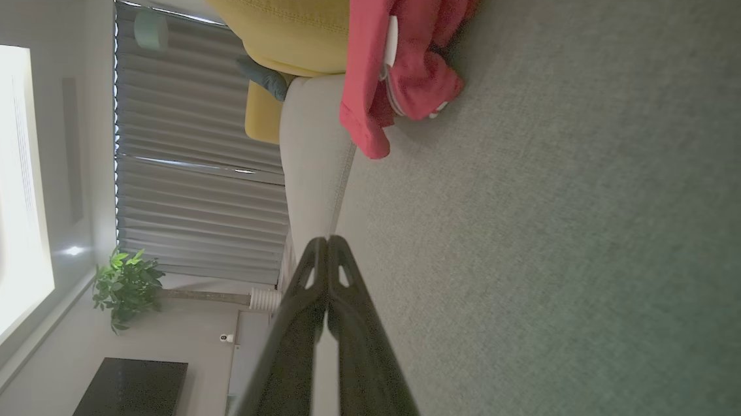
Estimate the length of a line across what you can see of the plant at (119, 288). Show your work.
Actual size ≈ 73.2 cm
Edge pixels: (95, 303), (156, 268)
Size in pixels = √((156 − 95)² + (303 − 268)²) = 70 px
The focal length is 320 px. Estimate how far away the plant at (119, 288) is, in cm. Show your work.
Depth = focal length × actual size / size in pixels = 320 × 73.2 / 70 = 334.6 cm
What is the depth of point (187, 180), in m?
3.901
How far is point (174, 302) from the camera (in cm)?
377.7
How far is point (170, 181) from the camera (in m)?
3.874
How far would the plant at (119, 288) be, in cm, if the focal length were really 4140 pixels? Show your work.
Depth = focal length × actual size / size in pixels = 4140 × 73.2 / 70 = 4329.3 cm
